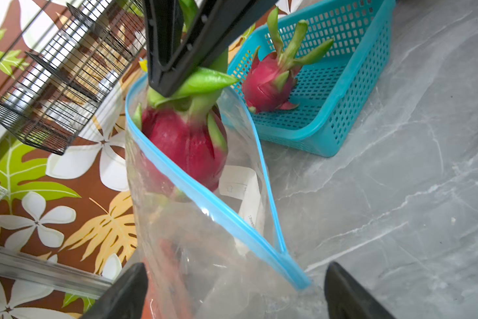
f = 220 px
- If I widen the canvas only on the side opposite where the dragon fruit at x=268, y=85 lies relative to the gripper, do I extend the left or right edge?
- Left.
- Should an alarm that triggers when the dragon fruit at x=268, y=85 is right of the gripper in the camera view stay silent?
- No.
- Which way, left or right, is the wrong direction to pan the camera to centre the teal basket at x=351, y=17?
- Left.
